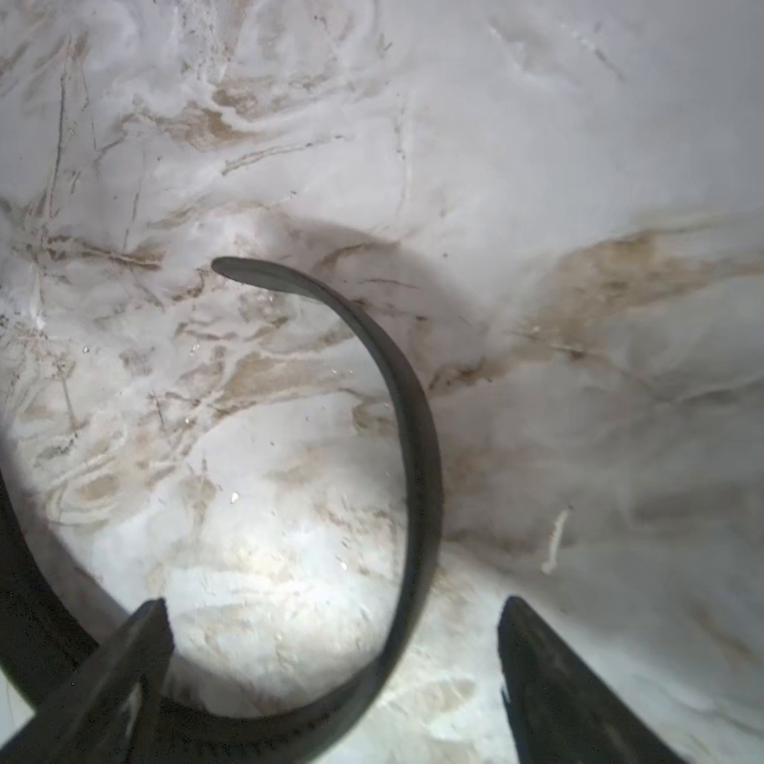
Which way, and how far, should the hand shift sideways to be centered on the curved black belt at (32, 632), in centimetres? left 13.3
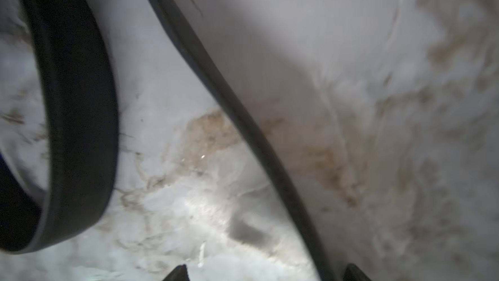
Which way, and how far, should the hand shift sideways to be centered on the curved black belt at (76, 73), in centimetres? left 10.3
